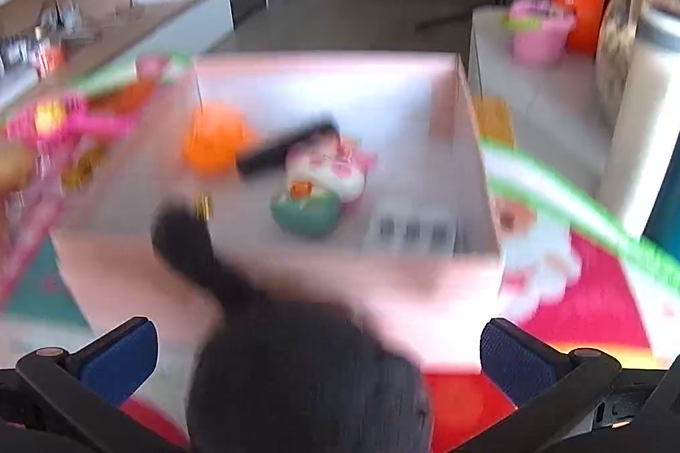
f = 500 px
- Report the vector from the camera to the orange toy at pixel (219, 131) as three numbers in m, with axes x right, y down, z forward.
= (-0.068, -0.051, 0.339)
